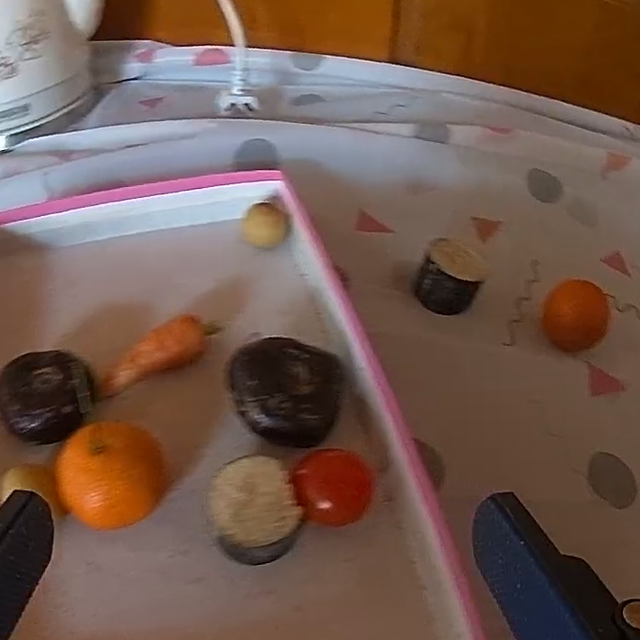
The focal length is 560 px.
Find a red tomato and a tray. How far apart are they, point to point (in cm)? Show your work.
Red tomato: pixel (334, 486), depth ~ 19.2 cm
Tray: pixel (387, 597), depth ~ 18.3 cm
Gap across the image ~ 4.6 cm
Depth gap = 19.2 - 18.3 = 0.9 cm
Total distance = sqrt(gap across the image**2 + depth gap**2) = sqrt(4.6**2 + 0.9**2) = 4.7 cm
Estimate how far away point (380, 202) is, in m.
0.361
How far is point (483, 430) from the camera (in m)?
0.240
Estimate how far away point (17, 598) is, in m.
0.087
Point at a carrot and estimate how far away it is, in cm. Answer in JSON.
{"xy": [163, 352], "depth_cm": 24.3}
